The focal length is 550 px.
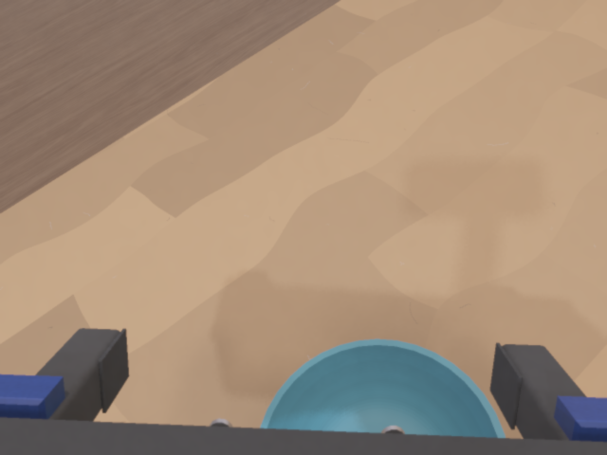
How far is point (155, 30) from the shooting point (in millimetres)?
2112

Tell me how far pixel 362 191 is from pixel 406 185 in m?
0.027

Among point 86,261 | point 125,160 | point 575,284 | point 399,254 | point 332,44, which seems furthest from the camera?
point 332,44

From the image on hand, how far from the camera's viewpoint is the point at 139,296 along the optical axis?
1.067ft

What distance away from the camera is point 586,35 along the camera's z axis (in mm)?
401

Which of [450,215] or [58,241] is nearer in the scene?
[450,215]

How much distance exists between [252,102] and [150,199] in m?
0.111

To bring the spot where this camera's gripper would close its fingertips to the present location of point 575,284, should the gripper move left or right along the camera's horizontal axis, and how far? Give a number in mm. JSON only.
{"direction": "right", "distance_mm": 136}

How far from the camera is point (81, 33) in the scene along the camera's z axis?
220.2 cm

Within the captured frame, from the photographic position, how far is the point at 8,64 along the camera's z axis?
2.150m

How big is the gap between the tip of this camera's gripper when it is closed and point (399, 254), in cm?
16.1

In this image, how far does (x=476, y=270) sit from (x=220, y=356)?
14.4cm

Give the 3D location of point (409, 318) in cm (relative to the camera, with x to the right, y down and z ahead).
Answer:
(5.5, 4.7, 28.5)

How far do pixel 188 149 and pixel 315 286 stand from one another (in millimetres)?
158

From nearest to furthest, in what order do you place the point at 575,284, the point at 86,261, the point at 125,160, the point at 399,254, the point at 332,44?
the point at 575,284
the point at 399,254
the point at 86,261
the point at 125,160
the point at 332,44

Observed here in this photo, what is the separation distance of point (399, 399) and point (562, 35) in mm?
305

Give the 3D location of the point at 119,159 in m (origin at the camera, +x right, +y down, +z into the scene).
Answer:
(-0.136, -0.050, 0.408)

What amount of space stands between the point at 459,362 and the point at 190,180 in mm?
214

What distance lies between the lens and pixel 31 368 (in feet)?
1.008

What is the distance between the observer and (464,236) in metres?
0.311

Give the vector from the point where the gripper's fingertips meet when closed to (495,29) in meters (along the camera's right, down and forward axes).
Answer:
(0.146, -0.190, 0.264)

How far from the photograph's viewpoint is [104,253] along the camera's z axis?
1.153ft

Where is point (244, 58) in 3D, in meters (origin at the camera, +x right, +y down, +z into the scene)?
(-0.202, -0.578, 1.886)

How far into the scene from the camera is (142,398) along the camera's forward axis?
0.284 m

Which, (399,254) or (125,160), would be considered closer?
(399,254)
